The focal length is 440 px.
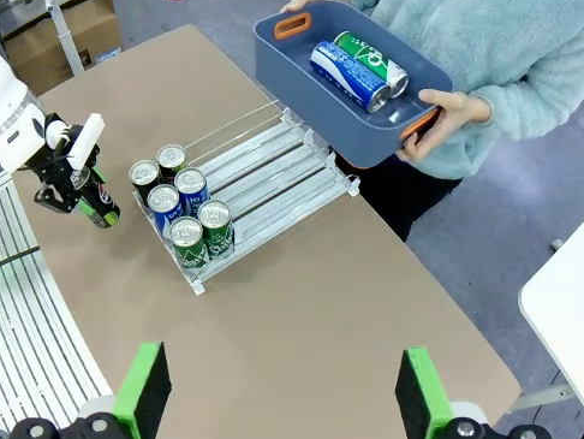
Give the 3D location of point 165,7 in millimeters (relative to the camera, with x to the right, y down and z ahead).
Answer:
(-792, -1355, 2452)

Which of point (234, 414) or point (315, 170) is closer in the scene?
point (234, 414)

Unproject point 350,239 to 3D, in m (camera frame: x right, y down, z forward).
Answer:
(0.110, 0.038, 0.812)

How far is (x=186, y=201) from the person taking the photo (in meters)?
0.689

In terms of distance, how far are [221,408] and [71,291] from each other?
1.150ft

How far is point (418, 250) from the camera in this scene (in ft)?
6.025

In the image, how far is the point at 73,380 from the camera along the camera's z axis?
76.8cm

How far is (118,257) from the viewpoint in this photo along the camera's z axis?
762 mm

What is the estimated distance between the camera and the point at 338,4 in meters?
0.720

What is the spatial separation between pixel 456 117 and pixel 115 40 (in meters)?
1.941

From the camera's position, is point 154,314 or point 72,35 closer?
point 154,314

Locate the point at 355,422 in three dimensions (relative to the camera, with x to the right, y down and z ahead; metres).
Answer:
(0.107, 0.334, 0.656)

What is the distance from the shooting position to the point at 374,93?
2.123 feet

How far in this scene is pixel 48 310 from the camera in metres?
0.828

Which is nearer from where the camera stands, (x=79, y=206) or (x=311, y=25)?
(x=79, y=206)

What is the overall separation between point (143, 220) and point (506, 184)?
1875mm

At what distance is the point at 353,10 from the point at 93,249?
65.5cm

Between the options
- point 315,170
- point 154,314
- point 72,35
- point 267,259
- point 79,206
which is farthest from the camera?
point 72,35

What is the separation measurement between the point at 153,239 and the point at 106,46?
1.665 metres

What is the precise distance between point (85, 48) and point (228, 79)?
139.0cm

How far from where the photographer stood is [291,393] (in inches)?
26.50

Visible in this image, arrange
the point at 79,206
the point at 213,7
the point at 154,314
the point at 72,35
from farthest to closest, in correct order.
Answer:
the point at 213,7 > the point at 72,35 > the point at 154,314 > the point at 79,206

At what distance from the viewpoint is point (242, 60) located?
224.4cm
